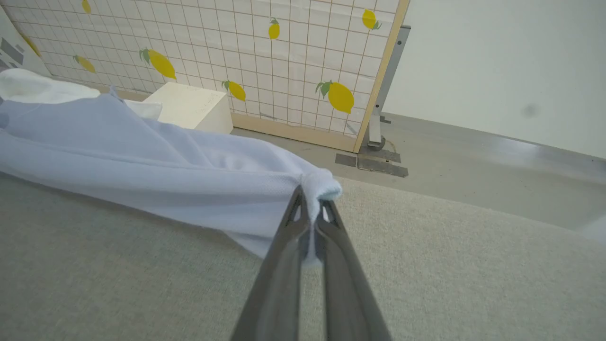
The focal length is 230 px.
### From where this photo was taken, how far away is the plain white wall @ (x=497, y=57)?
Roughly 27.2 in.

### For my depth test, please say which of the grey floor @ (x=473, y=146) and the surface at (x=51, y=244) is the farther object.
The grey floor @ (x=473, y=146).

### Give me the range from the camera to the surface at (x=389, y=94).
Roughly 33.6 in.

